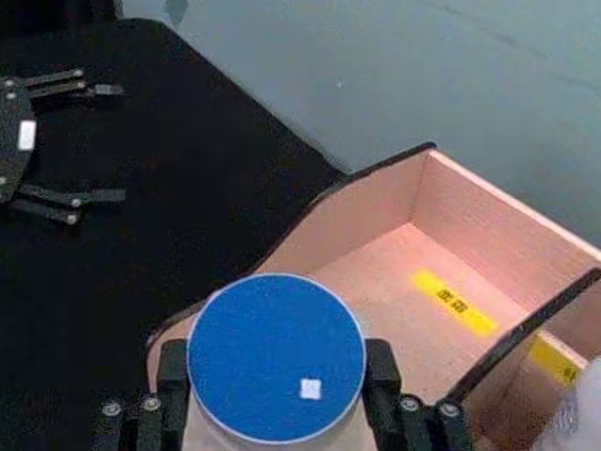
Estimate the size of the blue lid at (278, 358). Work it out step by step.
Actual size ≈ 4.5 cm
Endpoints: (188, 358), (364, 358)
Apparent size = 364 − 188 = 176 px
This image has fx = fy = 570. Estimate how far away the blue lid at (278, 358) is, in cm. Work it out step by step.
Depth = focal length × actual size / apparent size = 570 × 4.5 / 176 = 14.6 cm
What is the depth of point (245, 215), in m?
0.49
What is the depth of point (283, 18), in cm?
56.3
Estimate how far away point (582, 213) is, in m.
0.35
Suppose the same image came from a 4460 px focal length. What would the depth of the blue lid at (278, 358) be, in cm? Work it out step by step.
Depth = focal length × actual size / apparent size = 4460 × 4.5 / 176 = 114.0 cm
